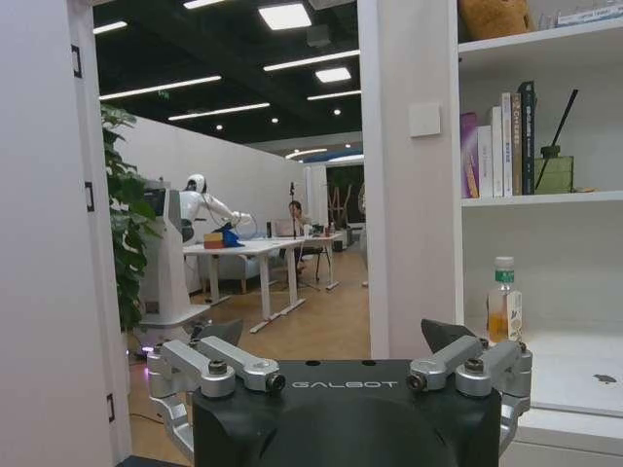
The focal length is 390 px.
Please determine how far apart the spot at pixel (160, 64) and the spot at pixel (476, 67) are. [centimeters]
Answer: 709.1 centimeters
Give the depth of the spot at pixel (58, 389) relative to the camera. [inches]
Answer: 59.0 inches
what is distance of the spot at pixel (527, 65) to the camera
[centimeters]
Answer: 95.2 centimeters
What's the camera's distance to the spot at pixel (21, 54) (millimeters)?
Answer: 1410 millimeters
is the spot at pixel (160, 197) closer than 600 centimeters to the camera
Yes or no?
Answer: Yes
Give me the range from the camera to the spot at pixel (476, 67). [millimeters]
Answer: 957 millimeters
